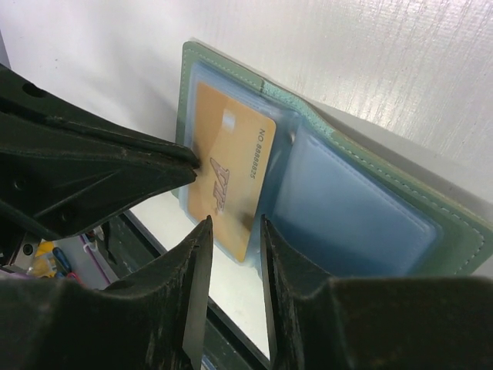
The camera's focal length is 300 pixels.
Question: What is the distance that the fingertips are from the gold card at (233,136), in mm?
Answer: Around 44 millimeters

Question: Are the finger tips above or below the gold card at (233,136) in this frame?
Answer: Below

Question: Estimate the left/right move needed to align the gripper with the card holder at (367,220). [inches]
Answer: 1.8 inches right

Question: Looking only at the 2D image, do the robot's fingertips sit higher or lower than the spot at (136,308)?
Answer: Higher

